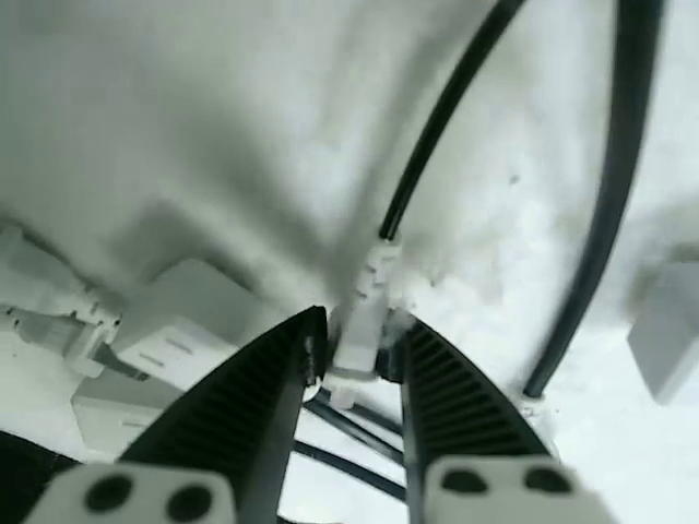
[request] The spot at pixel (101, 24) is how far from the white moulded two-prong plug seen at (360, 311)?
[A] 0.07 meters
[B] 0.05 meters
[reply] A
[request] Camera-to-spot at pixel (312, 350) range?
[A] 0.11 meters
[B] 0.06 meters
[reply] A
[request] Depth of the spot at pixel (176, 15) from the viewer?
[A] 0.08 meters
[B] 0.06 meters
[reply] A
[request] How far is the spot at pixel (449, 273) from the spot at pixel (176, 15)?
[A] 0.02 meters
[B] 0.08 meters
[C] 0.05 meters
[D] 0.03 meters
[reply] B
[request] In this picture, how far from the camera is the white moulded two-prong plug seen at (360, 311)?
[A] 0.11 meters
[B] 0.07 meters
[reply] A
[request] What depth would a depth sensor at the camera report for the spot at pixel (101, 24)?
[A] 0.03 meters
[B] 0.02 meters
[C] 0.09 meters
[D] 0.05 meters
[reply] C
